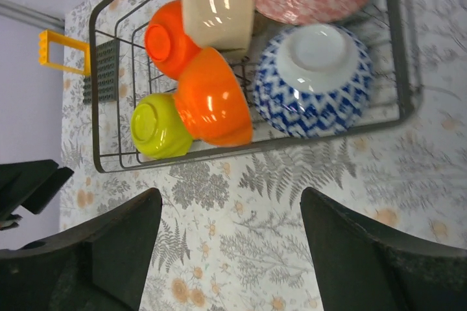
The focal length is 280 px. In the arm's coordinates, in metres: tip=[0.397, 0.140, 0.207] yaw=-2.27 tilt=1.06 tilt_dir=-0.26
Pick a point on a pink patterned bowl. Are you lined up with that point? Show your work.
Pink patterned bowl: pixel (287, 13)
Spot straight below the gripper: (343, 180)
Gap right in the image ≈ -0.016 m
Gap up in the image ≈ 0.150 m
Image right, in the arm's axes = (cos(yaw), sin(yaw)) = (cos(-2.27), sin(-2.27)) = (-0.644, -0.765)
Image up, in the arm's axes = (-sin(yaw), cos(yaw)) = (0.765, -0.644)
Move = gap right × image right + gap up × image up = -0.016 × (-0.644, -0.765) + 0.150 × (0.765, -0.644) = (0.125, -0.084) m
Target = tip + move = (0.397, 0.140) + (0.125, -0.084) = (0.522, 0.056) m
Length of the move = √(0.125² + (-0.084)²) = 0.151 m
Lined up (within 0.02 m)? 0.151 ≥ 0.02, so no
